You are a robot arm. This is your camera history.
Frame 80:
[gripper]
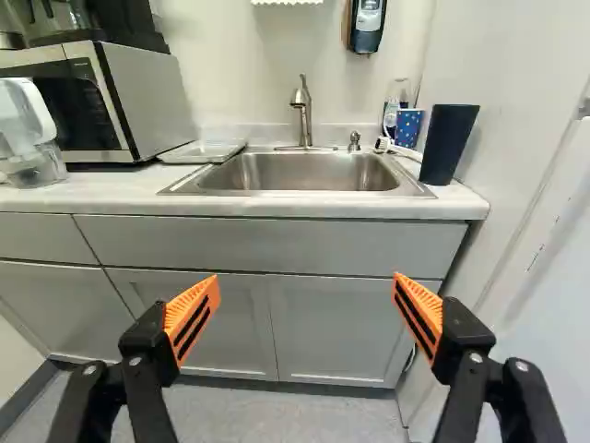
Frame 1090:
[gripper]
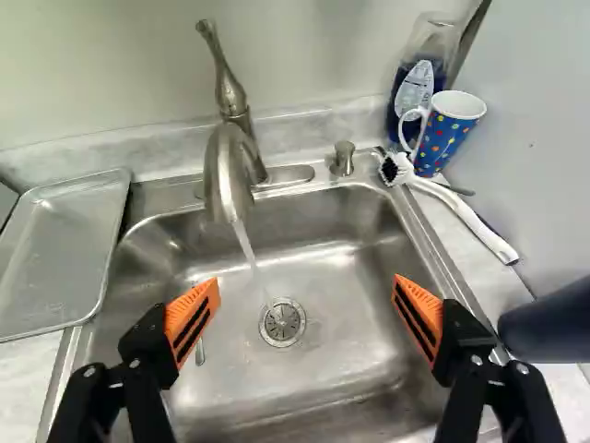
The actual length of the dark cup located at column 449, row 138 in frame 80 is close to 6.6 inches.
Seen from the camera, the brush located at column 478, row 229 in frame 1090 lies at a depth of 15.0 inches.
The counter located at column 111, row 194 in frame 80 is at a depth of 20.4 inches.
